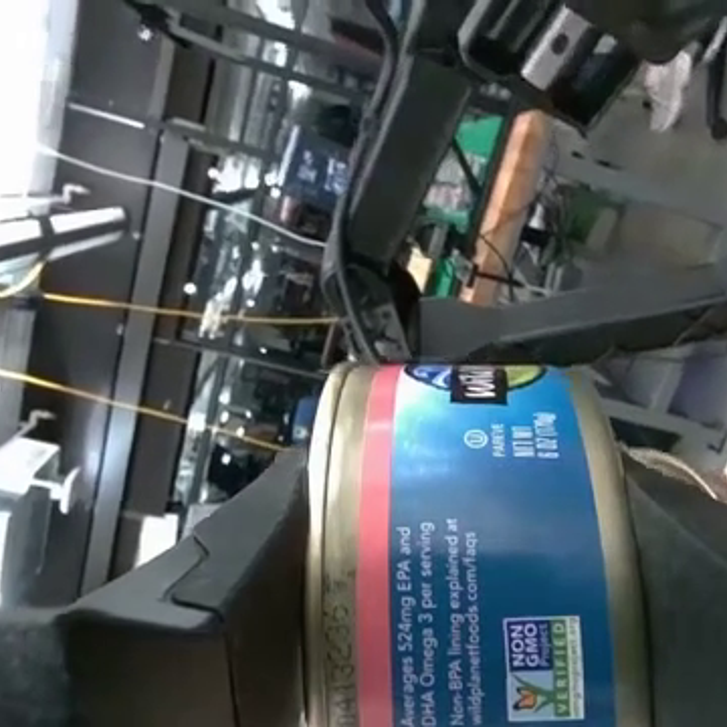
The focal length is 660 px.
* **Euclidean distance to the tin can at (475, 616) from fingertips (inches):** 1.1
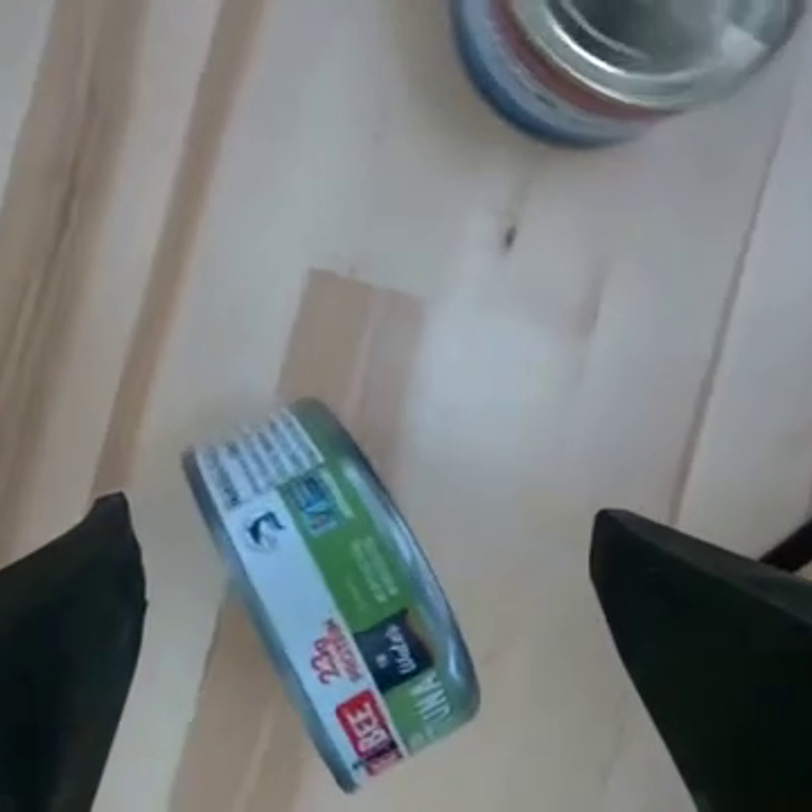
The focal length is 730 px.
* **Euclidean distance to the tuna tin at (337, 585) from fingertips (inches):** 1.2
